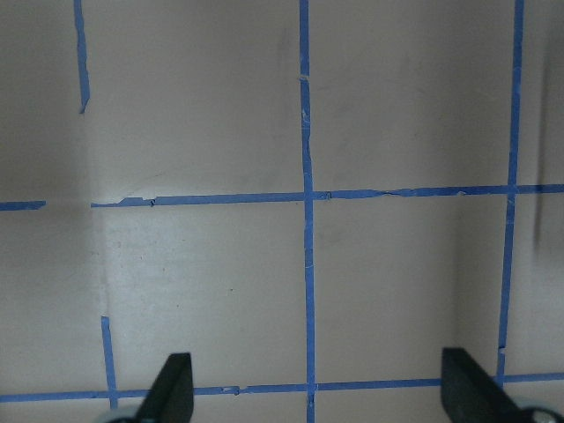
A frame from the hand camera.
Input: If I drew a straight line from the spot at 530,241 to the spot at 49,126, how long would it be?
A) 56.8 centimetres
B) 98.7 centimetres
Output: A) 56.8 centimetres
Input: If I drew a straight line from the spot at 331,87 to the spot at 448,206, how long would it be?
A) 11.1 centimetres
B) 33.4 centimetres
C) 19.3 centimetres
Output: C) 19.3 centimetres
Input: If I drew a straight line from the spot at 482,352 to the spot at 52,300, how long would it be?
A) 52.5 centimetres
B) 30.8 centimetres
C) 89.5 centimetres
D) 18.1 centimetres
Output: A) 52.5 centimetres
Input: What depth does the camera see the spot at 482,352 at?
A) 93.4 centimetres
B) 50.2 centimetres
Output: B) 50.2 centimetres
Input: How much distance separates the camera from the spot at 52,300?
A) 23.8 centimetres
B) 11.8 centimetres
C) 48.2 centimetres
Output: C) 48.2 centimetres
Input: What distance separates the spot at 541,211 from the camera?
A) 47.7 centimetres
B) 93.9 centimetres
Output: A) 47.7 centimetres
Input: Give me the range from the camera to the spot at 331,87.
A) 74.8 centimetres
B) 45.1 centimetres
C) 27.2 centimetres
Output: B) 45.1 centimetres
